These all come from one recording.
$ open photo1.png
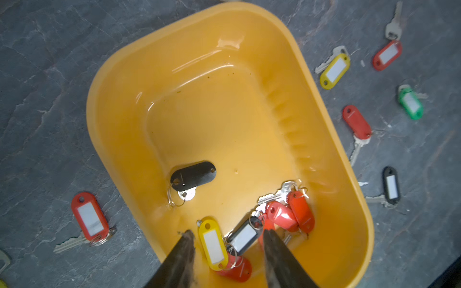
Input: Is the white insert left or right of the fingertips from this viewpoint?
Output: Left
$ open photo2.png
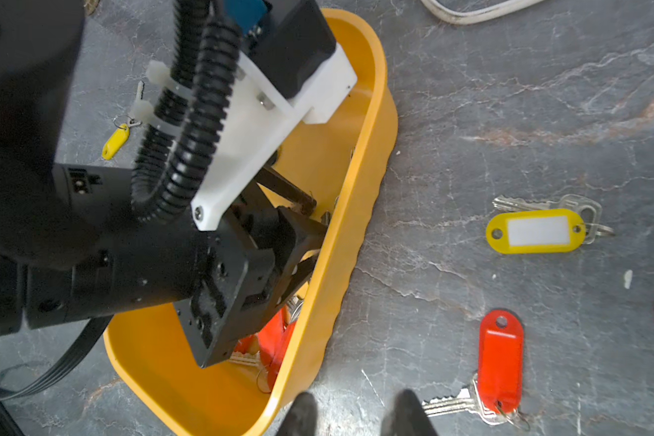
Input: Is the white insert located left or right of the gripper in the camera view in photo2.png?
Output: Right
